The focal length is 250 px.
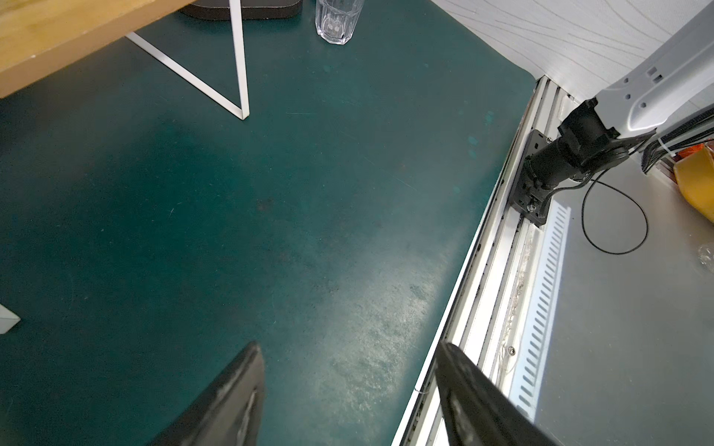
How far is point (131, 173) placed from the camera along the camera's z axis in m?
0.27

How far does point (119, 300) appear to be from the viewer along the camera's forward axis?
23.4 centimetres

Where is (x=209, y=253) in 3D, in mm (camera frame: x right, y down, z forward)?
(-154, 38, 268)

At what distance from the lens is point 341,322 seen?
11.07 inches

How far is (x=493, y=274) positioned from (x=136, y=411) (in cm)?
42.0

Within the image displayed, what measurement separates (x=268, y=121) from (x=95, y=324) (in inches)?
10.65

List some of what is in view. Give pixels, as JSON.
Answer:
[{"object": "clear drinking glass", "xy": [338, 20]}]

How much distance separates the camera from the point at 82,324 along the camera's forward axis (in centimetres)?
22.0

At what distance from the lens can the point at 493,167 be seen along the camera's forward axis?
440 mm

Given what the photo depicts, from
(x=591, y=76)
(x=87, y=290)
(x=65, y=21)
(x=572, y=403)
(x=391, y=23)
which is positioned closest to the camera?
(x=65, y=21)

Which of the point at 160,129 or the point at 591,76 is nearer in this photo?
the point at 160,129

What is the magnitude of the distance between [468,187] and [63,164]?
51.1 centimetres

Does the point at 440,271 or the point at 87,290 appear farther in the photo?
the point at 440,271

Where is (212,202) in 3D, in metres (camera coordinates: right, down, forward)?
(-0.161, -0.015, 0.288)

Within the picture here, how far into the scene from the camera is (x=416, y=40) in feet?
1.67

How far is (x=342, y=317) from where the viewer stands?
0.28m

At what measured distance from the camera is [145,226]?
10.26 inches

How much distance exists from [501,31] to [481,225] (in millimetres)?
484
